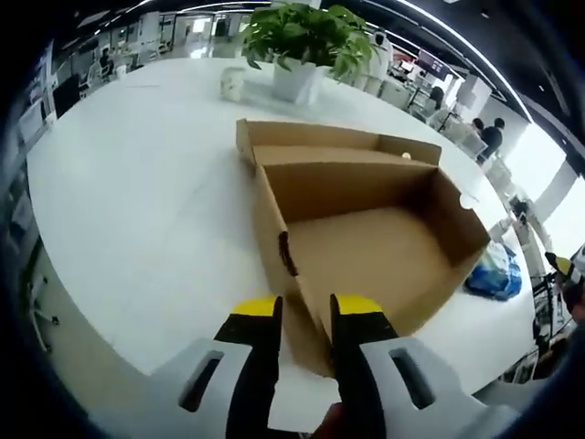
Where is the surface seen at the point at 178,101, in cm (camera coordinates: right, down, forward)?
(-32.2, -29.0, 37.5)

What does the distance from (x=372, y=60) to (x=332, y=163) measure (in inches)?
105.04

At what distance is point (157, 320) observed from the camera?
0.403 ft

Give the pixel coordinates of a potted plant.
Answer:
(306, 37)

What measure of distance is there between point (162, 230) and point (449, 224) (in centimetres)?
40.5

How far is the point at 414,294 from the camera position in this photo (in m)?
0.187

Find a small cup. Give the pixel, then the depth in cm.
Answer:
[233, 84], 37.6 cm

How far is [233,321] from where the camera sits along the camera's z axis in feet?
0.251

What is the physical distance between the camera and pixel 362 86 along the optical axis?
2.187 m

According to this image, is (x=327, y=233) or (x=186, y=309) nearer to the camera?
(x=186, y=309)

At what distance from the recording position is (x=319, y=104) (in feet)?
1.682

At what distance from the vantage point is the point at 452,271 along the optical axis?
8.81 inches

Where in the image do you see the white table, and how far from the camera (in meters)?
(137, 201), 0.189 meters

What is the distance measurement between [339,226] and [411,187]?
14.0 centimetres

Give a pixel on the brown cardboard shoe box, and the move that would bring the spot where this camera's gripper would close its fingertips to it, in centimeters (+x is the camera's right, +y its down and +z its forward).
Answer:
(366,247), offset (8.4, -0.7, 10.5)

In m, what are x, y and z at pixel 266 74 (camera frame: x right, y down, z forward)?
(-0.141, -0.567, 0.644)

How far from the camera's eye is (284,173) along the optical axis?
169 millimetres

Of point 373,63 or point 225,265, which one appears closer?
point 225,265

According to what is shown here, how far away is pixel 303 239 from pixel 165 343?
187mm

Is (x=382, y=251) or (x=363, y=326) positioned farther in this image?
(x=382, y=251)

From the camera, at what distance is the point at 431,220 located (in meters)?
0.277
